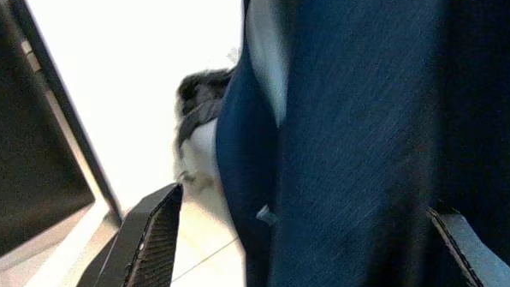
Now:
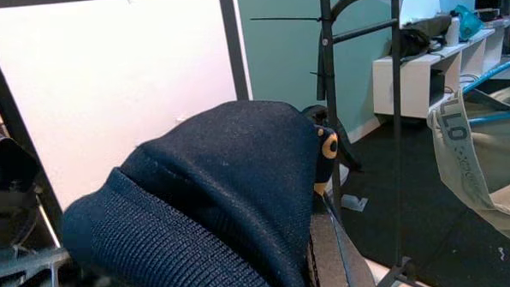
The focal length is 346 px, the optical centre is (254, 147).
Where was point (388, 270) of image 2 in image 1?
hidden
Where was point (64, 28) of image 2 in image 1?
out of view
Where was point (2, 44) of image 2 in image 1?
out of view
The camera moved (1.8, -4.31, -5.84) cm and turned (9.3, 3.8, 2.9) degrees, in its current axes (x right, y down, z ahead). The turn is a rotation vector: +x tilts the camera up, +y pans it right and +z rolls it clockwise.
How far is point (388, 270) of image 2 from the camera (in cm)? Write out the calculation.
Match in image 1: hidden, so can't triangulate
Depth by eye: about 102.7 cm
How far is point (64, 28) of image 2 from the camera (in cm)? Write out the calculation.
Match in image 1: out of view, so can't triangulate
Depth by eye: about 92.1 cm
